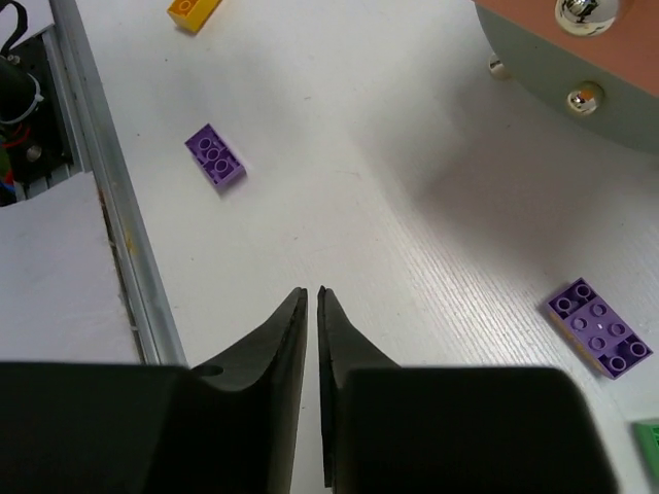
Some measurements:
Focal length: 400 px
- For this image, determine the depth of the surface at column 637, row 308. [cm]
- 28.5 centimetres
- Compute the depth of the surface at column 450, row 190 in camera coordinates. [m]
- 0.339 metres
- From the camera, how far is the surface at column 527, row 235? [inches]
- 12.4 inches
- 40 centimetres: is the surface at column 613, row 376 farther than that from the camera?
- no
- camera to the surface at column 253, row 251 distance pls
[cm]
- 36.6 centimetres
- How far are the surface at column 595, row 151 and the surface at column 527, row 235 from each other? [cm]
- 8.9 centimetres
